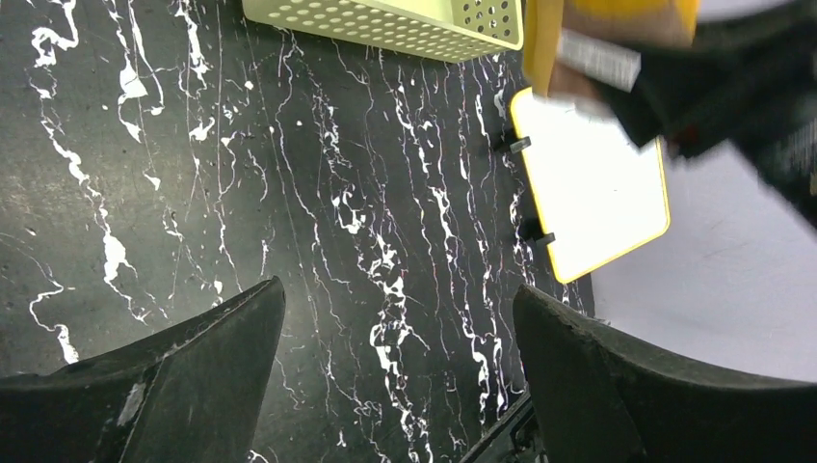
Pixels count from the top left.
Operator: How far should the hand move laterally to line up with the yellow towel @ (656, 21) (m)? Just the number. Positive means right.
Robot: 0.140
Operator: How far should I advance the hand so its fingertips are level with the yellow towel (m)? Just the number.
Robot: 0.153
